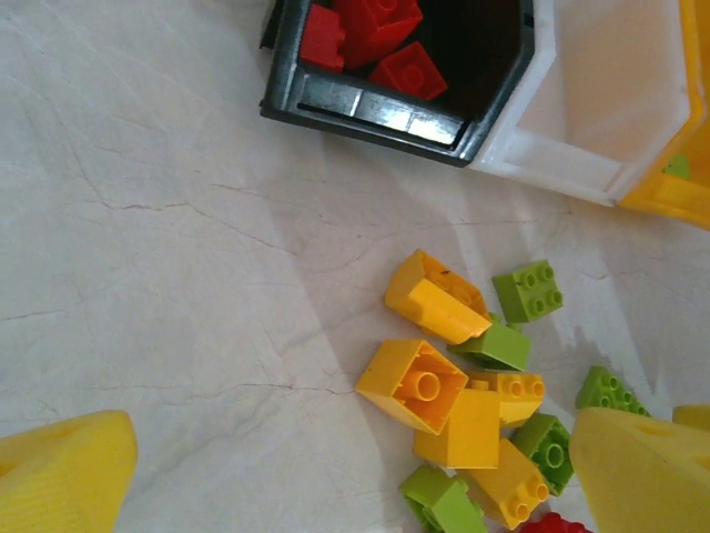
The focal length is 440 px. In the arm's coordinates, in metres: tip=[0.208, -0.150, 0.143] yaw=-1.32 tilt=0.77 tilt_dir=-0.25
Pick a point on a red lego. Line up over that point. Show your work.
Red lego: at (407, 71)
Spot straight below the gripper: (236, 392)
Gap right in the image: about 0.081 m
Gap up in the image: about 0.172 m
Image right, in the arm's axes = (cos(yaw), sin(yaw)) = (cos(-1.32), sin(-1.32)) = (0.248, -0.969)
Image up, in the arm's axes = (-sin(yaw), cos(yaw)) = (0.969, 0.248)
Move = gap right * image right + gap up * image up = 0.081 * (0.248, -0.969) + 0.172 * (0.969, 0.248) = (0.187, -0.036) m
New position = tip + move = (0.208, -0.150) + (0.187, -0.036) = (0.395, -0.186) m
Distance to move = sqrt(0.187^2 + (-0.036)^2) = 0.190 m
Lined up before moving (within 0.02 m)? 0.190 >= 0.02, so no
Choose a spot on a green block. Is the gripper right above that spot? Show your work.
Green block: at (528, 293)
Spot straight below the gripper: (236, 392)
Gap right in the image: about 0.168 m
Gap up in the image: about 0.052 m
Image right, in the arm's axes = (cos(yaw), sin(yaw)) = (cos(-1.32), sin(-1.32)) = (0.248, -0.969)
Image up, in the arm's axes = (-sin(yaw), cos(yaw)) = (0.969, 0.248)
Move = gap right * image right + gap up * image up = 0.168 * (0.248, -0.969) + 0.052 * (0.969, 0.248) = (0.092, -0.150) m
New position = tip + move = (0.208, -0.150) + (0.092, -0.150) = (0.300, -0.300) m
Distance to move = sqrt(0.092^2 + (-0.150)^2) = 0.176 m
Lined up (within 0.02 m)? 0.176 >= 0.02, so no
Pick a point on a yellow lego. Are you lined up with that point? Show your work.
Yellow lego: at (429, 294)
Spot straight below the gripper: (236, 392)
Gap right in the image: about 0.086 m
Gap up in the image: about 0.045 m
Image right, in the arm's axes = (cos(yaw), sin(yaw)) = (cos(-1.32), sin(-1.32)) = (0.248, -0.969)
Image up, in the arm's axes = (-sin(yaw), cos(yaw)) = (0.969, 0.248)
Move = gap right * image right + gap up * image up = 0.086 * (0.248, -0.969) + 0.045 * (0.969, 0.248) = (0.065, -0.072) m
New position = tip + move = (0.208, -0.150) + (0.065, -0.072) = (0.273, -0.222) m
Distance to move = sqrt(0.065^2 + (-0.072)^2) = 0.097 m
Lined up (within 0.02 m)? 0.097 >= 0.02, so no
